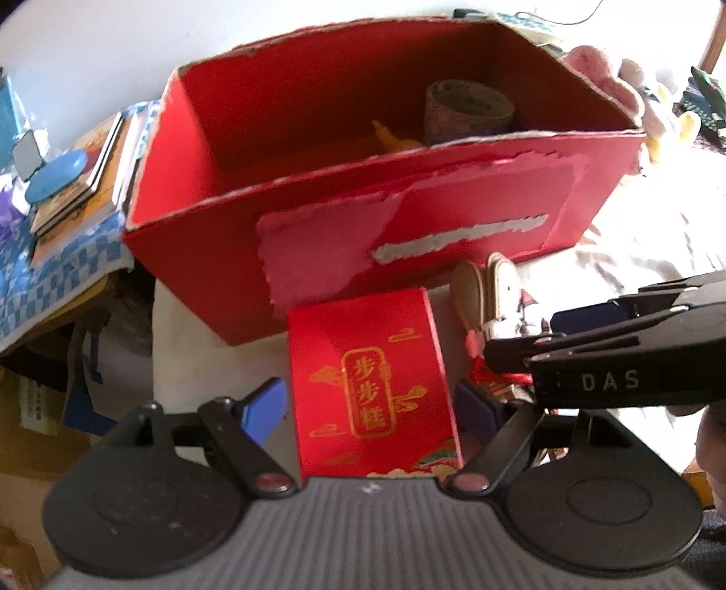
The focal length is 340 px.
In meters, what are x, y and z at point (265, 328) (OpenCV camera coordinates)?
(-0.068, 0.018, 0.204)

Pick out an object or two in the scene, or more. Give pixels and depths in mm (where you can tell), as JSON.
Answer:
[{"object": "tape roll", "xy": [467, 108]}, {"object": "big open red cardboard box", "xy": [407, 236], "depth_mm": 163}, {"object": "small red gift box", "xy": [369, 381], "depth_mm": 169}]

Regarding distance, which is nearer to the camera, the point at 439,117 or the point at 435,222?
the point at 435,222

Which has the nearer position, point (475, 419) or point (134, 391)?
point (475, 419)

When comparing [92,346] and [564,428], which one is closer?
[564,428]

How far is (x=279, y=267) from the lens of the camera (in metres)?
0.153

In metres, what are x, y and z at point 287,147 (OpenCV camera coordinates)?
(-0.080, -0.141, 0.281)

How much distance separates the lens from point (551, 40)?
0.431 m

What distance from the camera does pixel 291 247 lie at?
5.64 inches

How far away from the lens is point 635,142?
0.455 feet

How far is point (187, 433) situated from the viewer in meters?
0.081

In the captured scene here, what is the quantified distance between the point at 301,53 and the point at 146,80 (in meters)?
0.483

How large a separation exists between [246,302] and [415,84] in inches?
9.40

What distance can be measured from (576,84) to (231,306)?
26.9 centimetres

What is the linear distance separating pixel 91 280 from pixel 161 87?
1.462ft

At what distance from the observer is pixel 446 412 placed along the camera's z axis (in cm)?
15.8

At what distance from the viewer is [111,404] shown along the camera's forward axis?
56.1 cm

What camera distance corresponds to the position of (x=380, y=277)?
7.51 inches
